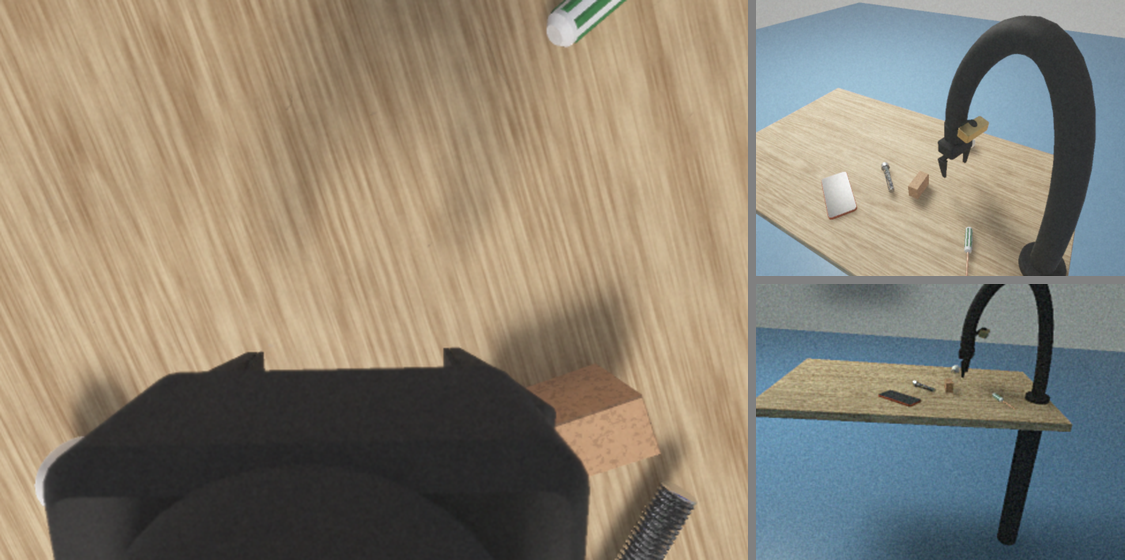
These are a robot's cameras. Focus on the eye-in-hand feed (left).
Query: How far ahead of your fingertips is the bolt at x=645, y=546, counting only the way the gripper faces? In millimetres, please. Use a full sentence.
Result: Projected onto the approach axis, the distance from the fingertips to the bolt at x=645, y=546 comes to 20 millimetres.
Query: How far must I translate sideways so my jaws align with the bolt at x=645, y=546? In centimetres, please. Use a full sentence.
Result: I need to move sideways to line up with the bolt at x=645, y=546, and the move is 13.9 centimetres to the right.
